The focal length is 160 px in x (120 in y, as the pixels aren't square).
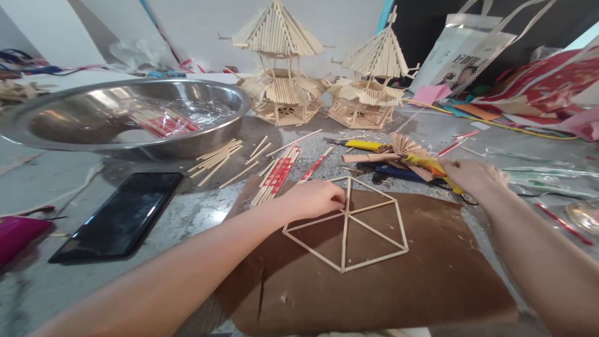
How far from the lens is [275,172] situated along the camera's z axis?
1.089 feet

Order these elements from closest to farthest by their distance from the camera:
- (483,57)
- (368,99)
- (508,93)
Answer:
(368,99), (483,57), (508,93)

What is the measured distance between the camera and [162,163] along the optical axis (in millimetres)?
354

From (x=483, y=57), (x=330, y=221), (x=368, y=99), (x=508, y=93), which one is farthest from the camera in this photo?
(x=508, y=93)

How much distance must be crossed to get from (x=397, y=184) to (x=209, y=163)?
0.386 meters

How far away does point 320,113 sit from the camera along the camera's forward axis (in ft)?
1.696

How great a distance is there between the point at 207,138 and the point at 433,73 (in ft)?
2.798

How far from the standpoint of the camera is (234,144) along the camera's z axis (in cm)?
39.9

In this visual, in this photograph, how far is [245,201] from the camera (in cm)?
28.9

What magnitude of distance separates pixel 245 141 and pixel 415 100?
0.683m

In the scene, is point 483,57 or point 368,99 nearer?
point 368,99

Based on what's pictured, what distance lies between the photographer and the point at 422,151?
348 mm

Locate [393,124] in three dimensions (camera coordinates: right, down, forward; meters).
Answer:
(0.304, -0.188, 0.473)

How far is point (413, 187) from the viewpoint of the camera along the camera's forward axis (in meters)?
0.297

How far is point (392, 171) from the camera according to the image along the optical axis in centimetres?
31.3

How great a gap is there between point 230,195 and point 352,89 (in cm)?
42.7

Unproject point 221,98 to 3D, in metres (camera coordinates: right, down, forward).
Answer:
(-0.168, -0.208, 0.389)

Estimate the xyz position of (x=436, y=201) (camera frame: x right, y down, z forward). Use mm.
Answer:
(257, 84, 264)

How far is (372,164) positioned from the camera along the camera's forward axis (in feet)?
1.084

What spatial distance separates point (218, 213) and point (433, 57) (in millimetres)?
966

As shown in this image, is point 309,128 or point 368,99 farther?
point 309,128

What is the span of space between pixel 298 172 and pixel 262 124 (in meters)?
0.240
